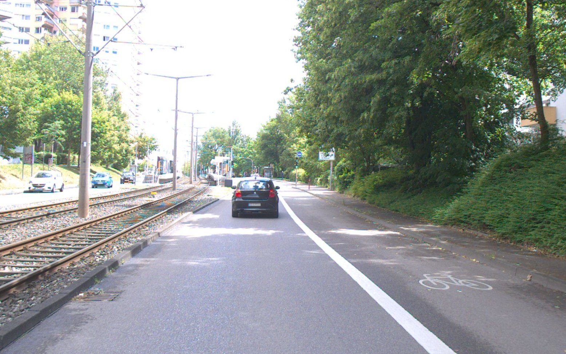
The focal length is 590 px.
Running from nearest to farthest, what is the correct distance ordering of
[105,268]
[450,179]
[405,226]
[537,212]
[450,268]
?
[105,268], [450,268], [537,212], [405,226], [450,179]

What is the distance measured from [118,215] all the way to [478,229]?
12.3m

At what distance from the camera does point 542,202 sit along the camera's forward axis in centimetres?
1276

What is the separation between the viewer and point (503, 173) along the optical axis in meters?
15.7

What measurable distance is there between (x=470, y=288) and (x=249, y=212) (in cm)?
1271

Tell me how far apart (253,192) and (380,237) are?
632 centimetres

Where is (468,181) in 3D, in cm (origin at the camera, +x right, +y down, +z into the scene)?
(654, 14, 2098)

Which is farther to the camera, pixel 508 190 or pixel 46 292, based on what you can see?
pixel 508 190

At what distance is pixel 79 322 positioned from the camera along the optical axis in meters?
6.14

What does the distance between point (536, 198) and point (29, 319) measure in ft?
36.6

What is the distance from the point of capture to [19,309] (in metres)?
6.21

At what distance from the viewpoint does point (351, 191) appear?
41.8 metres

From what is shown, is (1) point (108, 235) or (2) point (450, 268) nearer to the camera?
(2) point (450, 268)

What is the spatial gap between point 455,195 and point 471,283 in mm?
12558

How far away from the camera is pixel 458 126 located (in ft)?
76.0

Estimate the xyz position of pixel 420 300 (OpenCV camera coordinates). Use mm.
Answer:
(1703, 1462, 7376)

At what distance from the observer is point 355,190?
37105 millimetres

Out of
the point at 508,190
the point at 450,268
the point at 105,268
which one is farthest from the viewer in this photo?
the point at 508,190

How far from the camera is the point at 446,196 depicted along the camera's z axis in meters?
21.3

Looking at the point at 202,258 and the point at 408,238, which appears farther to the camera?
the point at 408,238

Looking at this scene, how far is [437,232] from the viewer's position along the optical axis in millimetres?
15350

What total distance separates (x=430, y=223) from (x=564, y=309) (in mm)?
11727

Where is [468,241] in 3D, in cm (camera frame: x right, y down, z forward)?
(419, 138, 1342)
